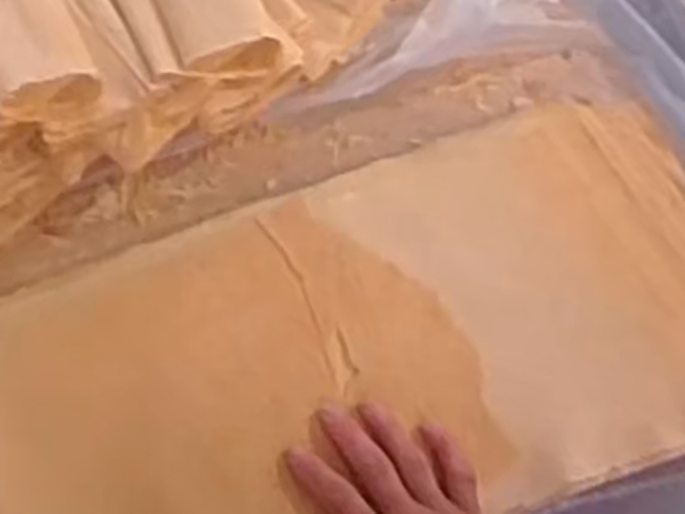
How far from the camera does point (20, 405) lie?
73.9 cm

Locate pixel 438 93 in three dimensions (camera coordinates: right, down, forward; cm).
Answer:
(7.6, -13.2, 91.0)

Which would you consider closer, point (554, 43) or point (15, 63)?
point (15, 63)

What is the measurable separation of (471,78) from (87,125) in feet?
1.047

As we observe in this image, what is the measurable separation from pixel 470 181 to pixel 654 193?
13.6 centimetres

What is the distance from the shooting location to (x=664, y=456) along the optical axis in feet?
2.526

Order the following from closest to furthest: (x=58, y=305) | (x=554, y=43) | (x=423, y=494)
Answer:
1. (x=423, y=494)
2. (x=58, y=305)
3. (x=554, y=43)

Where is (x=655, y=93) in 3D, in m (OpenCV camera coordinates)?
(0.245, -0.130, 0.919)

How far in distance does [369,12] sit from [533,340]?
30.4cm

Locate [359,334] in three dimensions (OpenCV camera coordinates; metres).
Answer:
(0.010, 0.053, 0.779)

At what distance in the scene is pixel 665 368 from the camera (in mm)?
788

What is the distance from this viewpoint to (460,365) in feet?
2.551

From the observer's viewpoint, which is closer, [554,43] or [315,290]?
[315,290]

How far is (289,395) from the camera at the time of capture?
759 mm

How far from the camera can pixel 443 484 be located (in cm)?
72.3

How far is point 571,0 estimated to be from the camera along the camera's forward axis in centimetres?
92.9

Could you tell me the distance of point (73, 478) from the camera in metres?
0.713

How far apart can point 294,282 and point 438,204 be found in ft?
0.406

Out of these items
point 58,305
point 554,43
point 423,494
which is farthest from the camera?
point 554,43

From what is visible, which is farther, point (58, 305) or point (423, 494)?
point (58, 305)

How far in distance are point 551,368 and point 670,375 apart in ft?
0.256

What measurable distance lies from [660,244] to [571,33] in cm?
20.0

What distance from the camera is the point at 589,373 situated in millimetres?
786
